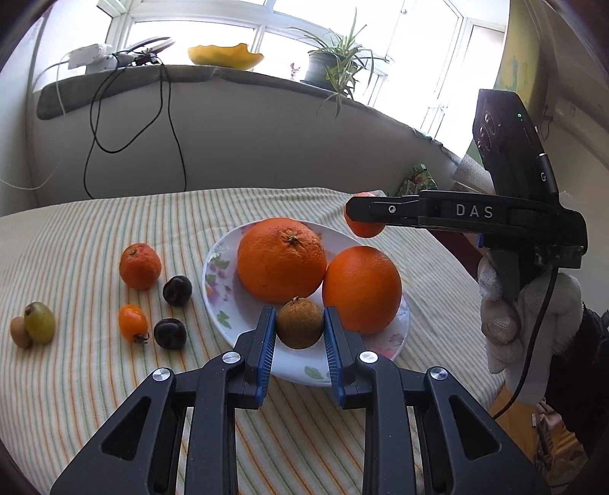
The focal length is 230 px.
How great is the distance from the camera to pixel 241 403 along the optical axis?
6.5 centimetres

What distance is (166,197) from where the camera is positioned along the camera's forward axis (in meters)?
0.277

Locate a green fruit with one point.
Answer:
[39, 322]

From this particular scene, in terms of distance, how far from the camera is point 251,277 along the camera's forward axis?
0.166m

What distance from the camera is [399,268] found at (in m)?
0.296

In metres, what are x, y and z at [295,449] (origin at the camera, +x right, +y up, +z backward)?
(-0.003, -0.122, -0.108)

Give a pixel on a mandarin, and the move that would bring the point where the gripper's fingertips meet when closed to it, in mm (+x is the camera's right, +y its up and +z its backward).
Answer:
(364,229), offset (50, 54, -48)

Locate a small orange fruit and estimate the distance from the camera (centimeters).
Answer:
[133,323], 12.8 centimeters

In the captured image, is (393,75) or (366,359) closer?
(366,359)

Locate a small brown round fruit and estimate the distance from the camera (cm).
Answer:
[300, 323], 11.0 cm

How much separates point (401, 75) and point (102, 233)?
1883 mm

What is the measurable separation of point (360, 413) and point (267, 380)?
0.351 ft

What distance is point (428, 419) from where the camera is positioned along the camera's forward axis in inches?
2.00

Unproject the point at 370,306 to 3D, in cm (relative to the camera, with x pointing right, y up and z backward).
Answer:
(4.8, -3.6, -15.1)

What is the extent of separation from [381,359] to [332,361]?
0.021 metres

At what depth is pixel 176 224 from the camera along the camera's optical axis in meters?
0.244

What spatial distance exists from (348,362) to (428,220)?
0.083m

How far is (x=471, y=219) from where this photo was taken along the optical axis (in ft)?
0.304

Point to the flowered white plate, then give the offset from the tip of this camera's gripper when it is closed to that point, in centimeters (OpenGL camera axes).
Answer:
[219,282], offset (-6.1, 1.3, -3.9)

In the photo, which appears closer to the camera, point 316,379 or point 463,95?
point 316,379

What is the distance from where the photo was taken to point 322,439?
0.117 m

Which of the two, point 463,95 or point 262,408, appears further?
point 463,95
